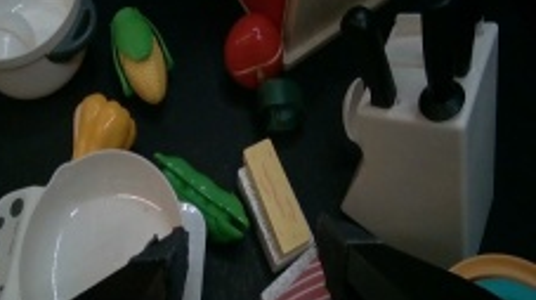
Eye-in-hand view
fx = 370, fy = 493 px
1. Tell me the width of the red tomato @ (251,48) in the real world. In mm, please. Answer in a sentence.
To fit around the red tomato @ (251,48), the fingers should spread 49 millimetres.
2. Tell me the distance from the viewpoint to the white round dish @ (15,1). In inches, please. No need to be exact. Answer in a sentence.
In this image, the depth of the white round dish @ (15,1) is roughly 14 inches.
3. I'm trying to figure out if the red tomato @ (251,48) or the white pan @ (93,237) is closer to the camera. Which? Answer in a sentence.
Of the red tomato @ (251,48) and the white pan @ (93,237), the shallower in depth is the white pan.
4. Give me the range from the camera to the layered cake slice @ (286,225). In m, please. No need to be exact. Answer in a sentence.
The camera sees the layered cake slice @ (286,225) at a depth of 0.29 metres.
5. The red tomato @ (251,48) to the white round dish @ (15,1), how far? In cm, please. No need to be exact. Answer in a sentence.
The 3D distance between the red tomato @ (251,48) and the white round dish @ (15,1) comes to 24 centimetres.
